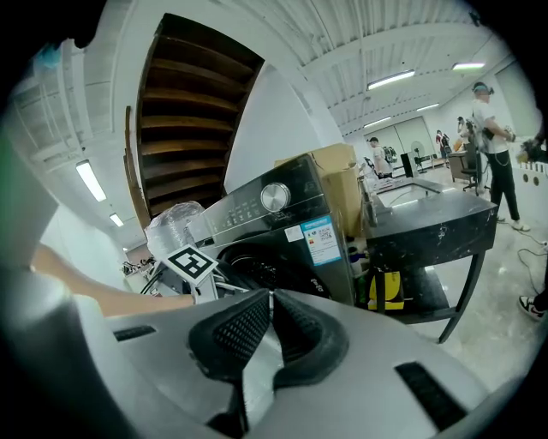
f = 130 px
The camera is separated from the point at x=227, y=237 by 15.6 in.
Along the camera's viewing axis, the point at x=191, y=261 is 6.6 in out.
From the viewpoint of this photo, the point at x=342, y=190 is 26.9 in away.
